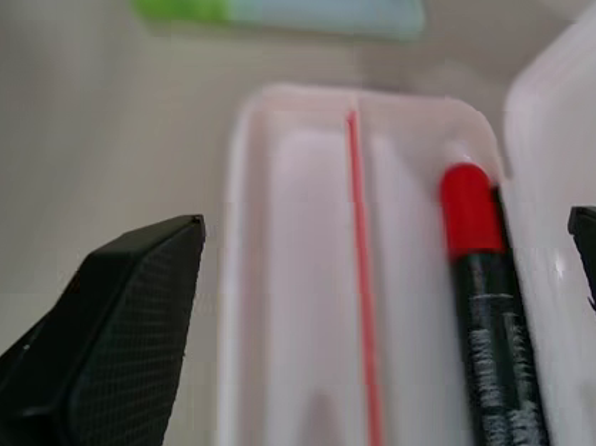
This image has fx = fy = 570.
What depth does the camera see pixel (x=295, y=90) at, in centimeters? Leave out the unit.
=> 18.2
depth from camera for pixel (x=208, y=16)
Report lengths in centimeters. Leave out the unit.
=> 21.1
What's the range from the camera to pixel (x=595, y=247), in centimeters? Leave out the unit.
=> 9.1
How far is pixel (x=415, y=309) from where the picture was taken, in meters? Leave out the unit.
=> 0.171
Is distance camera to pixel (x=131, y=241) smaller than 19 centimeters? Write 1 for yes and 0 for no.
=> 1
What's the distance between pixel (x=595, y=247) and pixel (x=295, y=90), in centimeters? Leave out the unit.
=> 11.5
